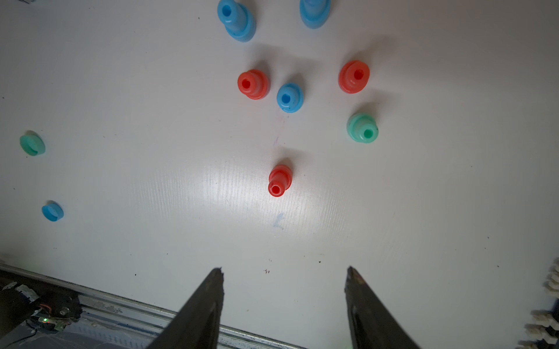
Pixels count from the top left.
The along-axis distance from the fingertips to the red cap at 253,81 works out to 12 cm.
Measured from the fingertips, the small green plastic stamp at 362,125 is 13 cm away.
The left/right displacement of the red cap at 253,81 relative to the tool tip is 3 cm to the left.
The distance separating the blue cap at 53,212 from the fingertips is 39 cm.
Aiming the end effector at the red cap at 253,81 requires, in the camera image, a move up.
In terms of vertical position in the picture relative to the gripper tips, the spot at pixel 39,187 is further up.
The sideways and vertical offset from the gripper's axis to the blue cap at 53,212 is 34 cm to the left and 9 cm down.
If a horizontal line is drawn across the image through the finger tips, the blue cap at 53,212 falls above it.
